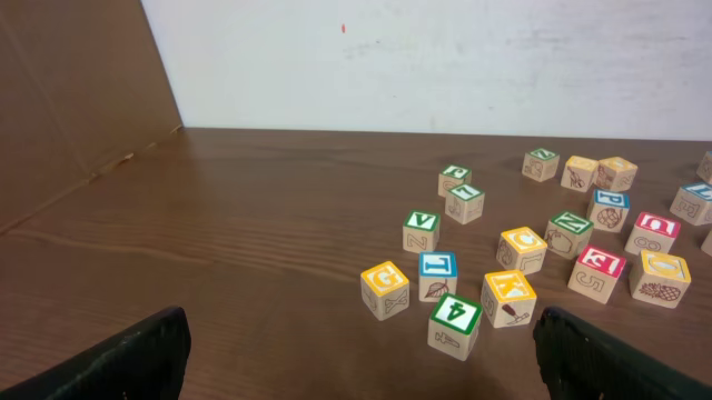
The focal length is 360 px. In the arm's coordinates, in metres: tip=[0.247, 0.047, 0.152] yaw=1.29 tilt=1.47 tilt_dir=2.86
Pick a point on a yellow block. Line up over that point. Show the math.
Yellow block: at (384, 277)
Spot straight below the gripper: below the image
Offset right in the image ≈ 0.015 m
Offset up in the image ≈ 0.153 m
Image right, in the arm's axes = (cos(yaw), sin(yaw)) = (cos(1.29), sin(1.29)) = (0.277, 0.961)
Image up, in the arm's axes = (-sin(yaw), cos(yaw)) = (-0.961, 0.277)
Move = offset right × image right + offset up × image up = 0.015 × (0.277, 0.961) + 0.153 × (-0.961, 0.277) = (-0.143, 0.057) m
Goal = tip + move = (0.247, 0.047) + (-0.143, 0.057) = (0.104, 0.104) m
Distance to move = √((-0.143)² + 0.057²) = 0.154 m
Lined up already (within 0.02 m)? 0.154 ≥ 0.02, so no
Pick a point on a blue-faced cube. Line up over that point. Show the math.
Blue-faced cube: at (438, 265)
Spot straight below the gripper: below the image
Offset right in the image ≈ 0.061 m
Offset up in the image ≈ 0.163 m
Image right, in the arm's axes = (cos(yaw), sin(yaw)) = (cos(1.29), sin(1.29)) = (0.277, 0.961)
Image up, in the arm's axes = (-sin(yaw), cos(yaw)) = (-0.961, 0.277)
Move = offset right × image right + offset up × image up = 0.061 × (0.277, 0.961) + 0.163 × (-0.961, 0.277) = (-0.140, 0.104) m
Goal = tip + move = (0.247, 0.047) + (-0.140, 0.104) = (0.107, 0.151) m
Distance to move = √((-0.140)² + 0.104²) = 0.174 m
Lined up already (within 0.02 m)? 0.174 ≥ 0.02, so no
